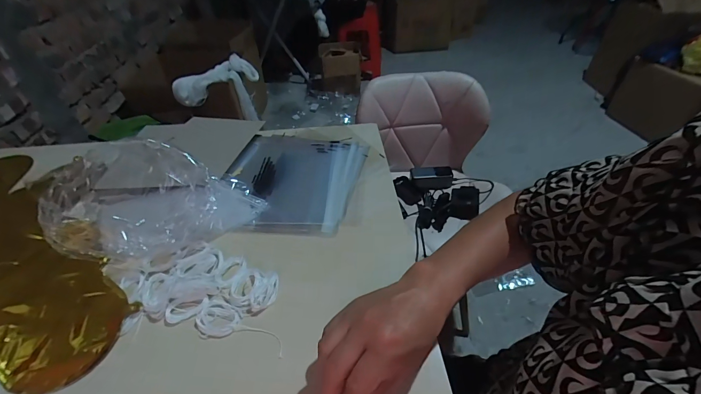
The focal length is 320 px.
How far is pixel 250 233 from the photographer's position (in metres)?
0.443

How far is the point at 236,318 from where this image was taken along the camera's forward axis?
0.352 metres

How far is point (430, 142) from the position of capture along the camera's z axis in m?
1.077

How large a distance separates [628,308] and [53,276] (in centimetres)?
58.0

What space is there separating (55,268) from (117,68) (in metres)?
1.391

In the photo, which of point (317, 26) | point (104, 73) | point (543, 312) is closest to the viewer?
point (543, 312)

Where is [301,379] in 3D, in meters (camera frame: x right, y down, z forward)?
(-0.048, 0.177, 0.308)

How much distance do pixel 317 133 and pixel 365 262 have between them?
328 millimetres

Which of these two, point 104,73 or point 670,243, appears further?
point 104,73

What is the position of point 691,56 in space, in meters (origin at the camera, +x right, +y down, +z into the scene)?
(1.879, -0.775, 1.753)

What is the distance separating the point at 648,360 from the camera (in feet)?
0.600

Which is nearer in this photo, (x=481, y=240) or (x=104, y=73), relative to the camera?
(x=481, y=240)

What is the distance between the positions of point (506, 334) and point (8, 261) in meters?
1.313

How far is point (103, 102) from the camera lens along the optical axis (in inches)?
55.00

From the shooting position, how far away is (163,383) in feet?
1.016

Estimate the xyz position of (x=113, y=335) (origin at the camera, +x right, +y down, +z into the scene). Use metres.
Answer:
(-0.254, 0.147, 0.340)

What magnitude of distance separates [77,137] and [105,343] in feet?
4.044

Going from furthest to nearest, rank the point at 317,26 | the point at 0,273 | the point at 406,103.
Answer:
the point at 317,26 > the point at 406,103 > the point at 0,273

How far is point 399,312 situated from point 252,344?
169 mm

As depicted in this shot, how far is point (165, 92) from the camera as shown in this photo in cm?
161.1

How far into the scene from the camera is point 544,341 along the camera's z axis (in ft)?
0.840

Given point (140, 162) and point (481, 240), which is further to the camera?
point (140, 162)

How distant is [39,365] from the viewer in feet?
1.059
